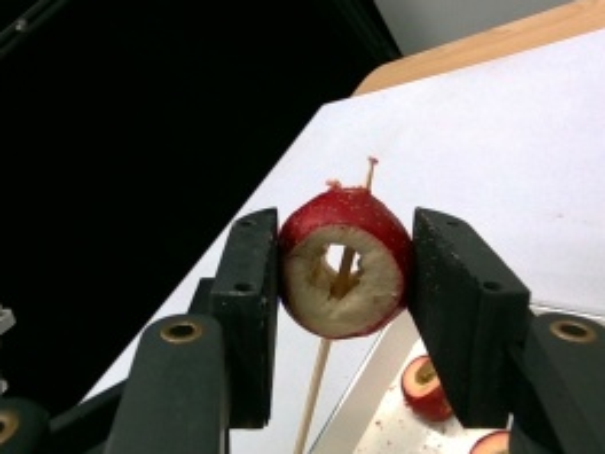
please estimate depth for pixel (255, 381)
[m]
Approximately 0.074 m

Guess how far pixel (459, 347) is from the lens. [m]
Approximately 0.078 m

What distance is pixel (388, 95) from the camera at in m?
Approximately 0.530 m

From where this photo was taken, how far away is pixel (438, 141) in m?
Approximately 0.397 m

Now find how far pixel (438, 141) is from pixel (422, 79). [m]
Approximately 0.130 m

